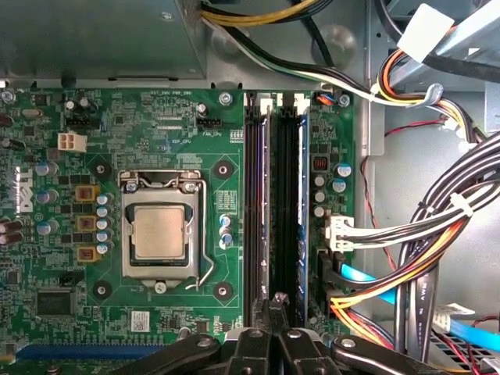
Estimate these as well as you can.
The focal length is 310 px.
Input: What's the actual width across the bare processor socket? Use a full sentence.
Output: The estimated width of the bare processor socket is 3.1 centimeters.
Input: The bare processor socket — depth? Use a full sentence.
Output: The photo places the bare processor socket at a depth of 18.6 centimeters.
